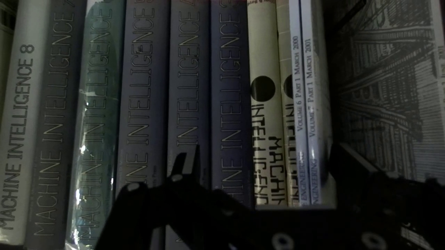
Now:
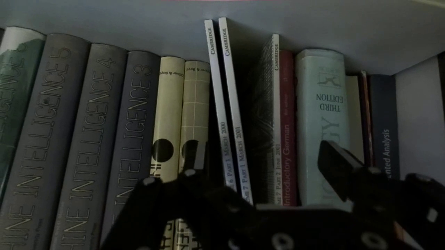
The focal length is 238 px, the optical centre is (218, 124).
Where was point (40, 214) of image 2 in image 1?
[154, 160]
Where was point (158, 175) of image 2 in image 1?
[262, 116]
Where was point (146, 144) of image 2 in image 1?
[244, 84]
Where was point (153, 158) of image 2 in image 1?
[253, 99]
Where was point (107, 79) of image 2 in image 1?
[194, 18]
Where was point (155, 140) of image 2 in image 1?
[252, 79]
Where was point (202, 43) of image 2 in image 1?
out of view
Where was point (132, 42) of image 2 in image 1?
out of view
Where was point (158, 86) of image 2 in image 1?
[248, 20]
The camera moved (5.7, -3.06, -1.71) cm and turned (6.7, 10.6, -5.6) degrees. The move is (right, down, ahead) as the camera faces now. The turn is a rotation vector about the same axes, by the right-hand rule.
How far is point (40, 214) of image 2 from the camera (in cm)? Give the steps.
Same point in image 1: (154, 160)
Lens distortion: small
Corrected for the turn = (154, 160) rotated by (-6.7, -10.6, 5.6) degrees = (96, 184)
Shift in x = 96 - 40 = 56 px
Pixels from centre = 96 - 218 = -122 px
Depth = (focal length * move right - pixels from centre * move ahead) / shift = (238 * 5.7 - (-122) * (-1.71)) / 56 = (1356.6 - 208.62) / 56 = 1147.98 / 56 = 20.5 cm
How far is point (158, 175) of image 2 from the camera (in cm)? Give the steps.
Same point in image 1: (262, 116)
Lens distortion: small
Corrected for the turn = (262, 116) rotated by (-6.7, -10.6, 5.6) degrees = (217, 146)
Shift in x = 217 - 158 = 59 px
Pixels from centre = 217 - 218 = -1 px
Depth = (focal length * move right - pixels from centre * move ahead) / shift = (238 * 5.7 - (-1) * (-1.71)) / 59 = (1356.6 - 1.71) / 59 = 1354.89 / 59 = 23.0 cm
